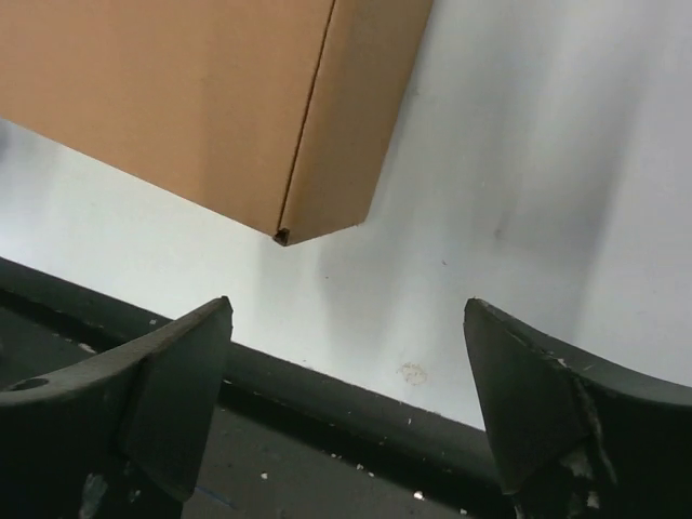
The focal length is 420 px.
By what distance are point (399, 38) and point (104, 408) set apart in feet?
0.472

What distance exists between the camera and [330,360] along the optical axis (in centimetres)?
21.1

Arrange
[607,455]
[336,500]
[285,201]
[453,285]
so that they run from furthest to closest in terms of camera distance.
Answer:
[336,500]
[453,285]
[285,201]
[607,455]

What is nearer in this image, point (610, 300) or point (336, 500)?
point (610, 300)

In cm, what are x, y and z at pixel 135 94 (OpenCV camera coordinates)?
(-7.7, -6.0, 15.0)

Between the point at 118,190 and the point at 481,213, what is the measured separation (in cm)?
21.4

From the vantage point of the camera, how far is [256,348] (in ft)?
0.754

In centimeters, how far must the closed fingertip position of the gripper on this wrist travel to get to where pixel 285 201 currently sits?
4.4

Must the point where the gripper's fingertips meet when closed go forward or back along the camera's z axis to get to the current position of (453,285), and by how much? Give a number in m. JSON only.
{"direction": "forward", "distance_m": 0.029}

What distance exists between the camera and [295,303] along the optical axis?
21.4 centimetres

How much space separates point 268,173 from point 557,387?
9.8 centimetres

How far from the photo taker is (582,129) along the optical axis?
14.9 centimetres

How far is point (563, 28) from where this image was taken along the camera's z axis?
0.147 meters

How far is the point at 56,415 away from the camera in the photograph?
0.062 meters

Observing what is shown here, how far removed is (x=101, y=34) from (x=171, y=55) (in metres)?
0.035

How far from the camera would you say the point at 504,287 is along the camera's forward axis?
170mm

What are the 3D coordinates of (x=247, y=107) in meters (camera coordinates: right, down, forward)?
(-0.032, -0.048, 0.131)

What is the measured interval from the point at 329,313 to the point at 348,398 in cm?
4.4

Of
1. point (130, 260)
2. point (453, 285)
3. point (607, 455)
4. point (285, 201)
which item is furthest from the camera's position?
point (130, 260)

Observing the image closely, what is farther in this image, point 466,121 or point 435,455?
point 435,455

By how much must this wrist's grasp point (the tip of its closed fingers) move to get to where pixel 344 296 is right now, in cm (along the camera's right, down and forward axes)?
(-0.2, -0.1, 5.2)

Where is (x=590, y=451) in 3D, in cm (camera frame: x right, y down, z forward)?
(4.2, 3.3, 7.3)

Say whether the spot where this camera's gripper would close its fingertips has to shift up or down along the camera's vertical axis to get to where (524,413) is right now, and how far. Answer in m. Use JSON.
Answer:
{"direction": "down", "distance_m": 0.019}

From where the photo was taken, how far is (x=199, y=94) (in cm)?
13.8

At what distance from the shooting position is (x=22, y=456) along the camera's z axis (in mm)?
56

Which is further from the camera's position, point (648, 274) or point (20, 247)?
point (20, 247)

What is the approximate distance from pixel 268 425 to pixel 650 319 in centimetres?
18.6
